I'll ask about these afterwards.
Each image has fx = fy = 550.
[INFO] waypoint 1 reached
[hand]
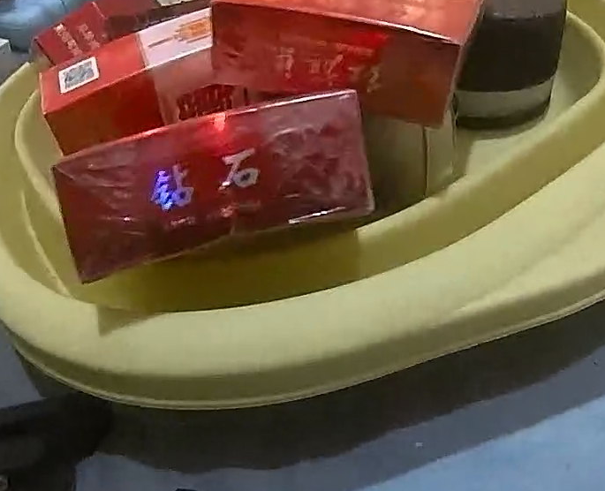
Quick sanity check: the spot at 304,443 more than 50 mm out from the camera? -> Yes.
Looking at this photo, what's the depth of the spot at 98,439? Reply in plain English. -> Estimated at 128 mm.
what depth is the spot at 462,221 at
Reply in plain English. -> It's roughly 122 mm from the lens.
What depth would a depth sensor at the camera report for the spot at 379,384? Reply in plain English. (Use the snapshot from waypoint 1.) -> Estimated at 125 mm.
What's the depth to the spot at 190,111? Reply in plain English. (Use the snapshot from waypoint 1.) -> I'd say 154 mm.
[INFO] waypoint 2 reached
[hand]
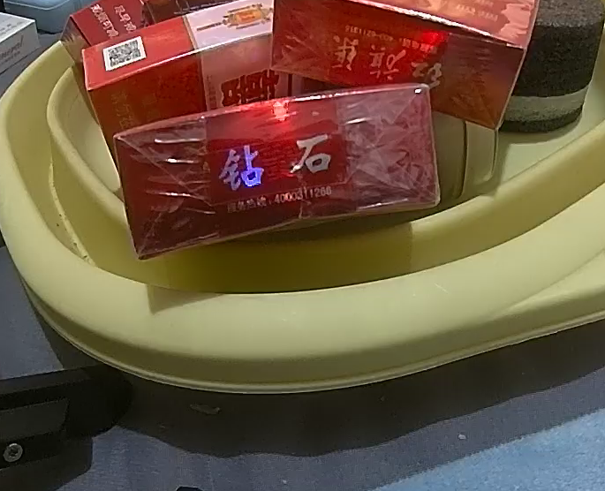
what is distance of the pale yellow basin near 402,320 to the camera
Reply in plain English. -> Estimated at 100 mm.
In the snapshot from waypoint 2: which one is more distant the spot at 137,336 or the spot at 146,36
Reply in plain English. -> The more distant is the spot at 146,36.
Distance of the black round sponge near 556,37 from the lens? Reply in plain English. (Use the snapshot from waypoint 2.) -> It's 156 mm away.
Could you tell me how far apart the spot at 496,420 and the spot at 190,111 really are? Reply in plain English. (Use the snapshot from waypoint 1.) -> The distance is about 117 mm.
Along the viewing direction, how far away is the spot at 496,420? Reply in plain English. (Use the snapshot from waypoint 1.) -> The camera is 112 mm from the spot at 496,420.
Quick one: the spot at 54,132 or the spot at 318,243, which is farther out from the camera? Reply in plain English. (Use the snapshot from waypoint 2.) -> Probably the spot at 54,132.
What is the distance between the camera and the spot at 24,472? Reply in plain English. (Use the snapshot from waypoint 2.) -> Around 123 mm.
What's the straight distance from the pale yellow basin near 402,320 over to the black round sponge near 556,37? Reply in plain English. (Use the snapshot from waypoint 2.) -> 118 mm
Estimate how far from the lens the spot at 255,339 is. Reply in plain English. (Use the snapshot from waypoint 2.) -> Its depth is about 103 mm.
